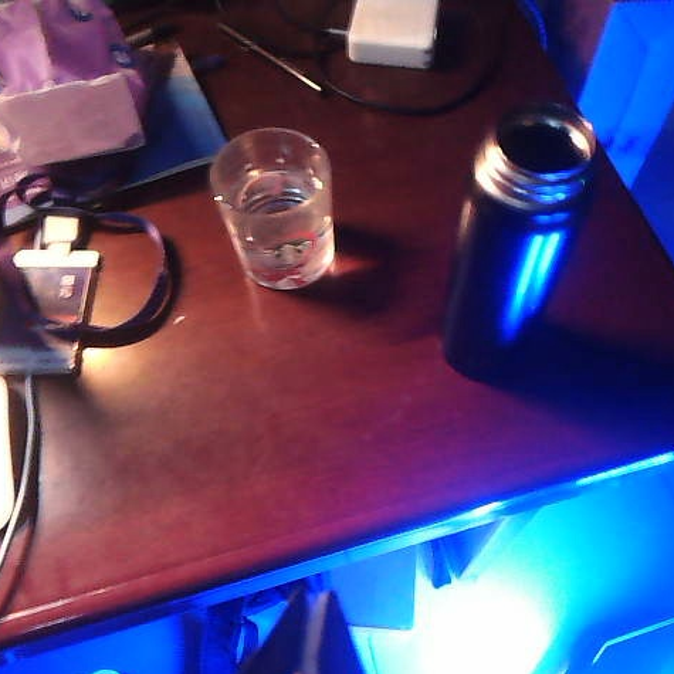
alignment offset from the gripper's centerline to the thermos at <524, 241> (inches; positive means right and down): [+3.1, +1.3]
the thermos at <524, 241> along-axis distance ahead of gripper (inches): 9.4
